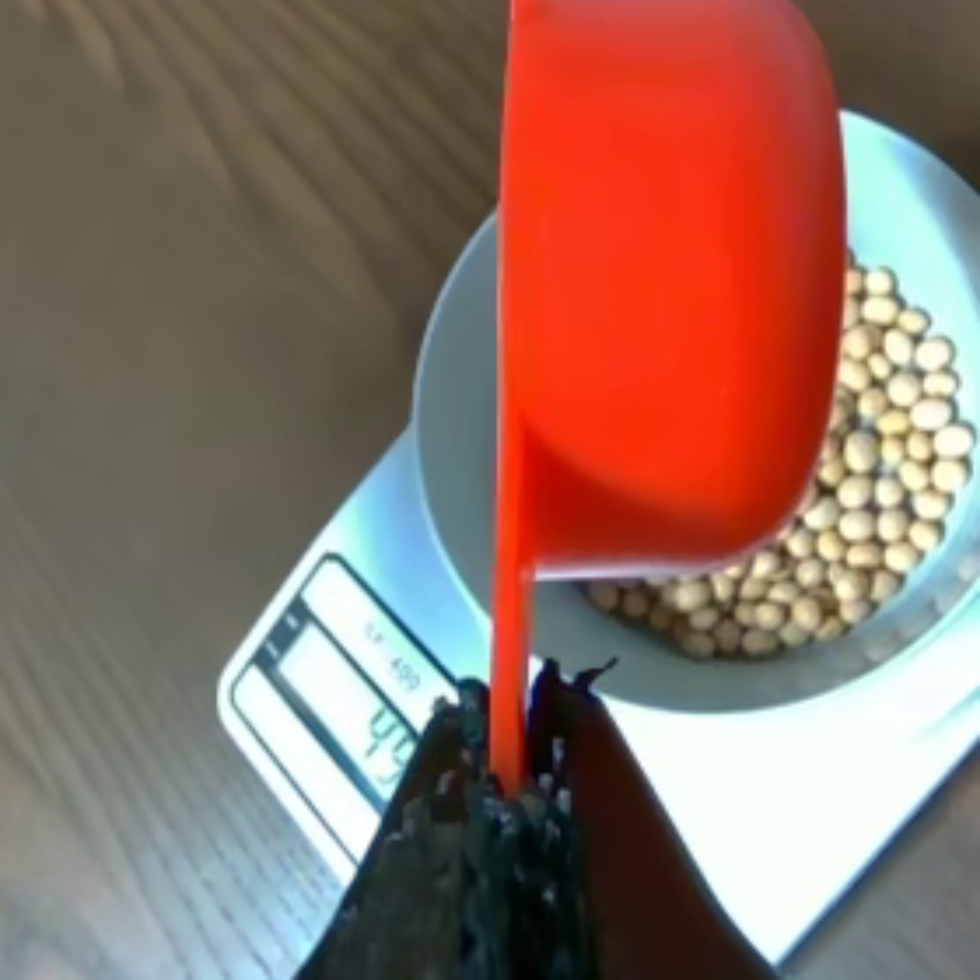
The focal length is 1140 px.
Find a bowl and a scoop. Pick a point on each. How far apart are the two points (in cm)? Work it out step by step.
Bowl: pixel (922, 222), depth ≈ 21.2 cm
Scoop: pixel (673, 190), depth ≈ 9.1 cm
Offset in the image plane ≈ 6.8 cm
Depth offset = 21.2 - 9.1 = 12.1 cm
Total distance = √(offset in the image plane² + depth offset²) = √(6.8² + 12.1²) = 13.9 cm
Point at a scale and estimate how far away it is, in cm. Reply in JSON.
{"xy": [827, 764], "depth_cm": 24.2}
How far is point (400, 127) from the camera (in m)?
0.361
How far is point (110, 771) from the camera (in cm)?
34.7
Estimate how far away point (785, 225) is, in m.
0.092
